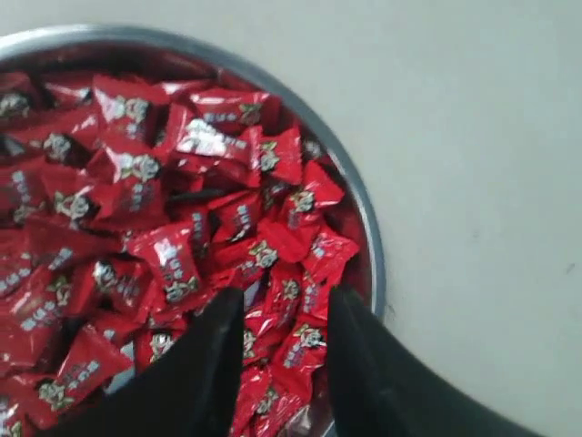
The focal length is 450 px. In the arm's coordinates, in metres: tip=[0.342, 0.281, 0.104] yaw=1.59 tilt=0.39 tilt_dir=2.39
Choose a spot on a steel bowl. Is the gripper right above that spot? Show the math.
Steel bowl: pixel (138, 50)
Spot straight below the gripper: (224, 243)
Offset right in the image ≈ -0.039 m
Offset up in the image ≈ 0.088 m
Image right, in the arm's axes = (cos(yaw), sin(yaw)) = (cos(1.59), sin(1.59)) = (-0.019, 1.000)
Image up, in the arm's axes = (-sin(yaw), cos(yaw)) = (-1.000, -0.019)
Move = offset right * image right + offset up * image up = -0.039 * (-0.019, 1.000) + 0.088 * (-1.000, -0.019) = (-0.087, -0.041) m
Target = tip + move = (0.342, 0.281) + (-0.087, -0.041) = (0.255, 0.240) m
Length of the move = sqrt((-0.087)^2 + (-0.041)^2) = 0.096 m
Lined up (within 0.02 m)? 0.096 >= 0.02, so no
